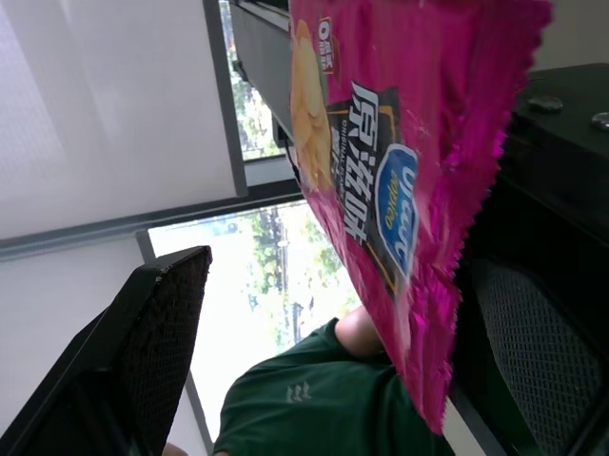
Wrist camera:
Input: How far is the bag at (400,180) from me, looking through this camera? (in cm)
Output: 9.5 centimetres.
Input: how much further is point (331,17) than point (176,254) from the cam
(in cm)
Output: 2.1 centimetres.
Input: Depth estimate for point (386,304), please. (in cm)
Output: 11.8 centimetres.
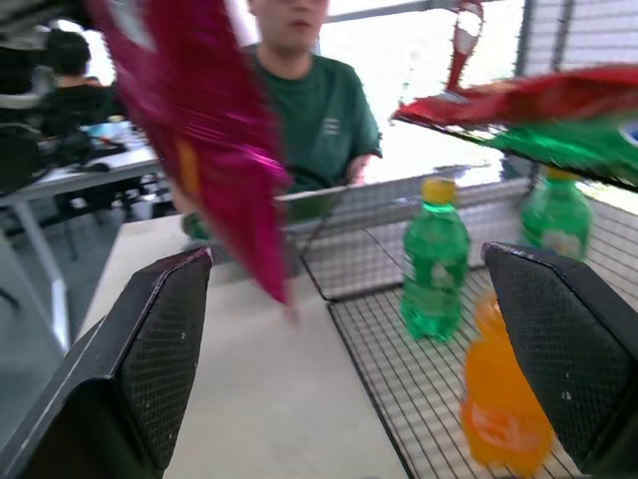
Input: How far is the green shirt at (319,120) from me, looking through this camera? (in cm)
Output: 86.2 centimetres.
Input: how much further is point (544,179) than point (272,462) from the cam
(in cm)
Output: 8.3 centimetres.
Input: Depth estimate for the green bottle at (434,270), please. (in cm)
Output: 33.8 centimetres.
